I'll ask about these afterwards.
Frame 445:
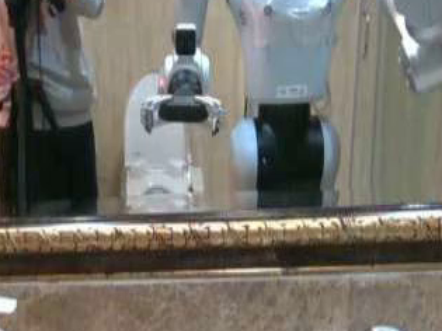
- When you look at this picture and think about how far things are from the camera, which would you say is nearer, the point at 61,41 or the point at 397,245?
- The point at 397,245
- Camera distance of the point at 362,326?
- ~42.5 cm
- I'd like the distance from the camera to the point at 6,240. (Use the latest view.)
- ~37.5 cm
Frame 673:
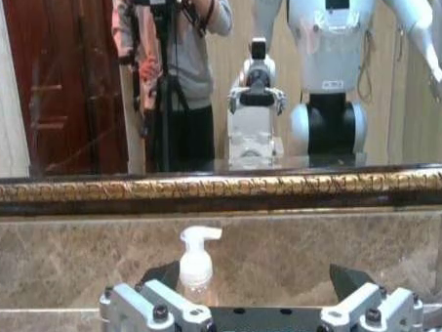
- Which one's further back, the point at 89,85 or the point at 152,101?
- The point at 89,85
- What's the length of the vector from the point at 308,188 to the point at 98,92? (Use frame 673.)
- ~137.8 cm
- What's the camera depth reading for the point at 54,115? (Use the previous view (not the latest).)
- ~127.8 cm
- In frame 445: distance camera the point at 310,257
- ~41.3 cm
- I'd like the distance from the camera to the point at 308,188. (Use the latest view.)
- ~38.6 cm
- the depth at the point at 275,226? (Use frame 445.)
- ~40.0 cm
